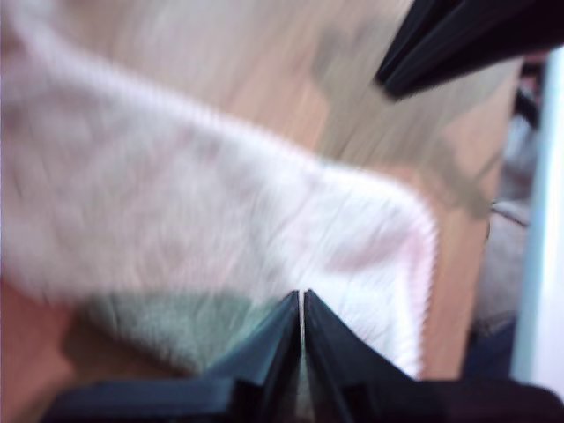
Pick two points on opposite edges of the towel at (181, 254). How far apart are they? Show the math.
Real size: about 14.1 cm
Opposite edges: (139, 347), (244, 121)
Apparent size = sqrt((244 - 139)^2 + (347 - 121)^2) = 249 px
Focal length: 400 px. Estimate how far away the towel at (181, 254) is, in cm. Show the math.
Depth = focal length * real size / apparent size = 400 * 14.1 / 249 = 22.7 cm
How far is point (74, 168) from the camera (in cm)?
22.2
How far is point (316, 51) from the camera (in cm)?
29.0
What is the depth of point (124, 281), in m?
0.190
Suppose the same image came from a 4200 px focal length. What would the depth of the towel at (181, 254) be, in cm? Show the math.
Depth = focal length * real size / apparent size = 4200 * 14.1 / 249 = 237.8 cm
